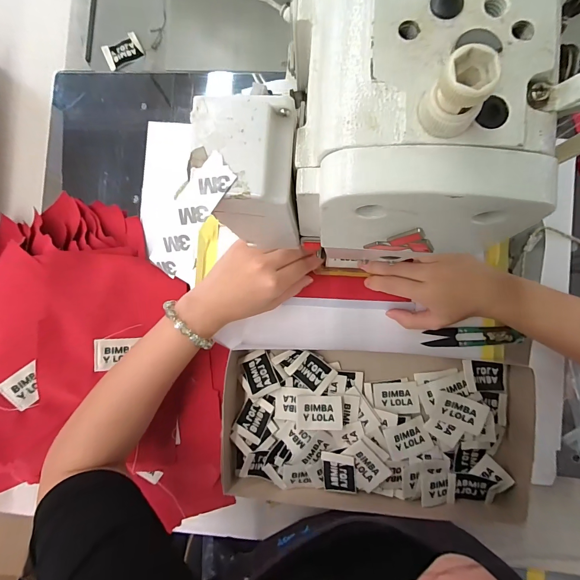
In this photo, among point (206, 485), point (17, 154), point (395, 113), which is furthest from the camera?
point (17, 154)

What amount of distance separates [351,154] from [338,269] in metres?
0.254

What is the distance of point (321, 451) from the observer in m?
0.347

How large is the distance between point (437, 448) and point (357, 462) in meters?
0.091

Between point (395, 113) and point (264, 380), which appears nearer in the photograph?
point (395, 113)

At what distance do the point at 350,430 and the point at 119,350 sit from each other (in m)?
0.270

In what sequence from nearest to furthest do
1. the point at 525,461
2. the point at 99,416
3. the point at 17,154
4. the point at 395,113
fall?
the point at 395,113 → the point at 99,416 → the point at 525,461 → the point at 17,154

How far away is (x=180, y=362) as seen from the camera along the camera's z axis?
0.323m

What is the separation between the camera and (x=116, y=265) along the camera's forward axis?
1.212ft

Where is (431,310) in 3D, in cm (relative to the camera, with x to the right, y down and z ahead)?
(15.0, 2.2, 33.8)

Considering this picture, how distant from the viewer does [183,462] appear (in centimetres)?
38.1

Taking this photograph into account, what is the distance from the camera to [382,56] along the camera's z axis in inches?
4.75

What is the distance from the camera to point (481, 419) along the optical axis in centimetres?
33.3

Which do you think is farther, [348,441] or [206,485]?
[206,485]

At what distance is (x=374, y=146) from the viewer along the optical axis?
0.396ft

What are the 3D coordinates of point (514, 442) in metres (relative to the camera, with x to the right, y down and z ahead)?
(0.240, 0.163, 0.340)

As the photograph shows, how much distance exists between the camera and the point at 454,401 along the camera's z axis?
0.340 metres

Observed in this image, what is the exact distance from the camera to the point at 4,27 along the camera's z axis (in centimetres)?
44.6

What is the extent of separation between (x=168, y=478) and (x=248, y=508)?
105 millimetres

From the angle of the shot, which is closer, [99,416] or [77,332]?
[99,416]

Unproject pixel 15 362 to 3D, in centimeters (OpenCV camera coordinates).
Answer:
(-27.9, 7.4, 32.3)

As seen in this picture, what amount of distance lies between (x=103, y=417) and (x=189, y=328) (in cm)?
11.2

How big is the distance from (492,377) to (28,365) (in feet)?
1.621
